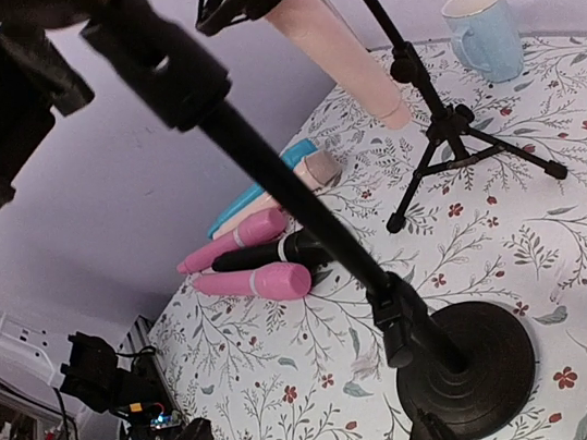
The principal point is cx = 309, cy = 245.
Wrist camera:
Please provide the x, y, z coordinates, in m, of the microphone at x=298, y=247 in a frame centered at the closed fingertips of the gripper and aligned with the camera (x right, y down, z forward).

(-0.012, -0.049, 0.317)

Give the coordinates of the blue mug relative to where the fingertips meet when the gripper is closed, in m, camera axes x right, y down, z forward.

(0.208, -0.284, 0.263)

